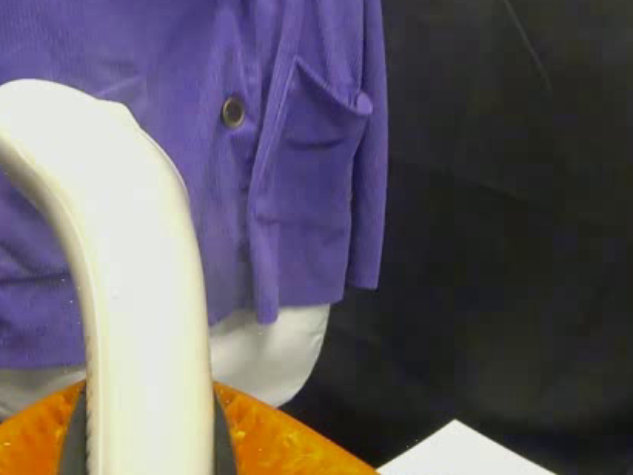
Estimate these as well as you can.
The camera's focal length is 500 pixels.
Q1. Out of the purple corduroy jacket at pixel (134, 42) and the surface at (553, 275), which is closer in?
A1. the purple corduroy jacket at pixel (134, 42)

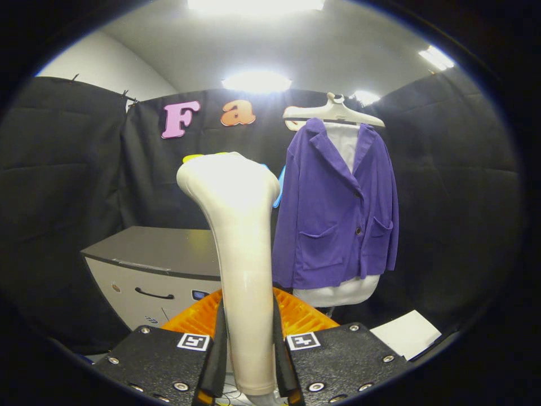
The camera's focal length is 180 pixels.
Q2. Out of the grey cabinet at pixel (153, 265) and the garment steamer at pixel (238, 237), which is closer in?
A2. the garment steamer

